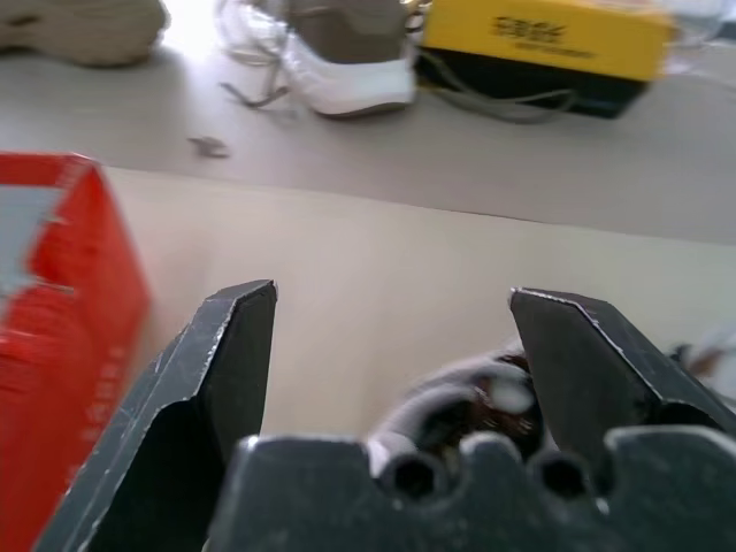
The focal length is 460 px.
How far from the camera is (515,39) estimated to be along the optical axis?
29.5cm

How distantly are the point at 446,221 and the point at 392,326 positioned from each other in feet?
0.29

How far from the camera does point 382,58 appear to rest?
288mm

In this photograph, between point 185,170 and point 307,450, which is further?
point 185,170

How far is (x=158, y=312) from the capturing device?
0.20m

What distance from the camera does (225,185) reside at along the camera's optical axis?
26.3 cm

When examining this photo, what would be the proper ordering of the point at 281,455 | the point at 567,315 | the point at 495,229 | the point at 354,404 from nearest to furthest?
1. the point at 281,455
2. the point at 567,315
3. the point at 354,404
4. the point at 495,229

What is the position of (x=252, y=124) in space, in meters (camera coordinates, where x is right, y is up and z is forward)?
(-0.075, 0.103, 0.309)

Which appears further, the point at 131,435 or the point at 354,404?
the point at 354,404

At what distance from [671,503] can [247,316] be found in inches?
2.53

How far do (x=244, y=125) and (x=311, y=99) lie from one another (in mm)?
51

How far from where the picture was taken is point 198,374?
63 millimetres

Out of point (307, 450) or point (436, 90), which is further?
point (436, 90)

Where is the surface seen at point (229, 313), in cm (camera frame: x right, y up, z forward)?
(-2.2, -0.6, 7.5)

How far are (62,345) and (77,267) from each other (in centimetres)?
2.8

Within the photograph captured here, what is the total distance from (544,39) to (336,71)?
0.14 meters

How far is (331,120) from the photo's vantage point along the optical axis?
0.33 meters

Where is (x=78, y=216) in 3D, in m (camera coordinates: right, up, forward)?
(-0.095, 0.020, 0.151)

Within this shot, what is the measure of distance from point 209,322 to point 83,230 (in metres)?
0.11

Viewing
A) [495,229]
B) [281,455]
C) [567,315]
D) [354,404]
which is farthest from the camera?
[495,229]

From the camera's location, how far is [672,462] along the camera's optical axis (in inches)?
2.13

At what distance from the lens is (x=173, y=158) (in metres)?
0.28

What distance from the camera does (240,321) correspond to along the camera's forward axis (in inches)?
2.96
